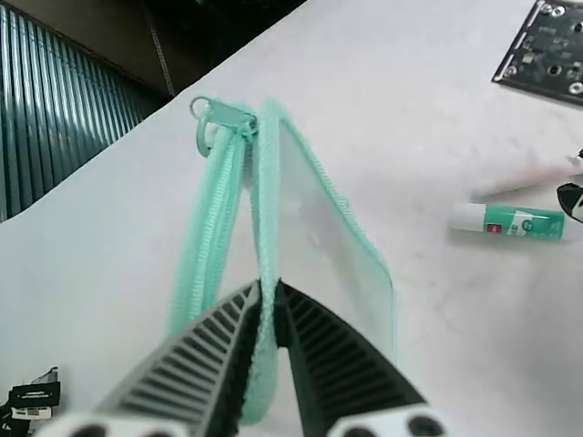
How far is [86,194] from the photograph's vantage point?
1.454ft

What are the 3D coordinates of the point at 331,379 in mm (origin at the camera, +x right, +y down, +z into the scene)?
(11, 37, 94)

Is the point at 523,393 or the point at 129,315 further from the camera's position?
the point at 129,315

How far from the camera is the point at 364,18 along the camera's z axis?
0.367 meters

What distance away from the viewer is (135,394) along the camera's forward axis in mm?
89

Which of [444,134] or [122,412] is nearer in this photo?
[122,412]

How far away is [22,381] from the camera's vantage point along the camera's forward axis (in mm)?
414

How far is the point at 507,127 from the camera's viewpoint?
0.303 meters

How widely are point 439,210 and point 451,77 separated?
4.24 inches

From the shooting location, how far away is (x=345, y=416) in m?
0.082

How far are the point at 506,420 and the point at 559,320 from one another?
72 mm

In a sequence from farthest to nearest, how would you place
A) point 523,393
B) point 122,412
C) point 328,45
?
point 328,45 → point 523,393 → point 122,412

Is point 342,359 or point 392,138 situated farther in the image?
point 392,138

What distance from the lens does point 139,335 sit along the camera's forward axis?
0.376 metres

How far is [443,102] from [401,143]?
0.145 feet

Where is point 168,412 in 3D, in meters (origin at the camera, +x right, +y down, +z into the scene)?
(-0.023, 0.040, 0.084)

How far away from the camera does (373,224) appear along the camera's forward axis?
325 millimetres

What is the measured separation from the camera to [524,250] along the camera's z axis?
28.2cm

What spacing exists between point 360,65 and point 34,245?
15.21 inches

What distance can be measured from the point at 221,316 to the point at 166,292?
279mm

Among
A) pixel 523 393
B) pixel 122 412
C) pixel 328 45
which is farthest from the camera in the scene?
pixel 328 45

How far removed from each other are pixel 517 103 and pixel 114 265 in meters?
0.376

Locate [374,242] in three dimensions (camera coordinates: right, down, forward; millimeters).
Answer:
(72, 22, 322)
